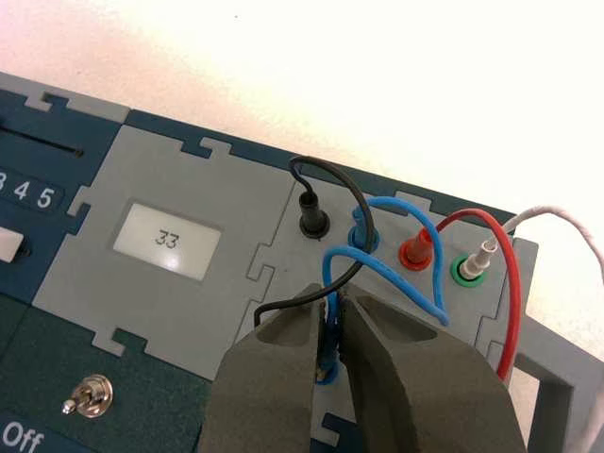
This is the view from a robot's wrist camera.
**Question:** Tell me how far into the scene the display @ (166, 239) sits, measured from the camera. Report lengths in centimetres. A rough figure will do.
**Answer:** 19 centimetres

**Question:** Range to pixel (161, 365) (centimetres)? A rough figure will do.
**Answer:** 18 centimetres

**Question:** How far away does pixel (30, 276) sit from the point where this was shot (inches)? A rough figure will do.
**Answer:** 8 inches

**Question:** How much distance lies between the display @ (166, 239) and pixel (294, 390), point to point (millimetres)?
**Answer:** 140 millimetres

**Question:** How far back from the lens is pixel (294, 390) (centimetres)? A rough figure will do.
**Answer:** 7 centimetres

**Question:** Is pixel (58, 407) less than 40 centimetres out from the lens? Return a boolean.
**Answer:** true

